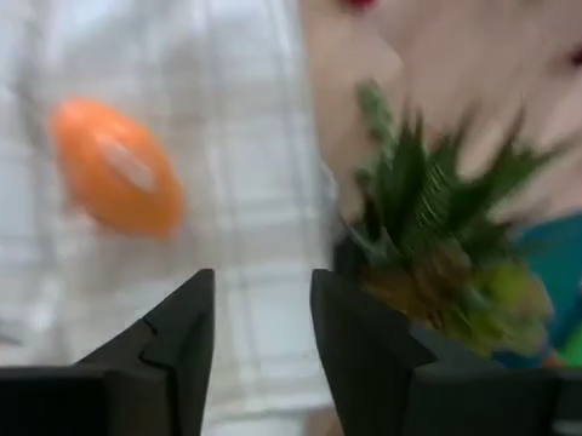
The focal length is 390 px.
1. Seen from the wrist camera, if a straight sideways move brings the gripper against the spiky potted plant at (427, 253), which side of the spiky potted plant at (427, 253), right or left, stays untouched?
right
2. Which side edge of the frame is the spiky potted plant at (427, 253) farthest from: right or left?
left
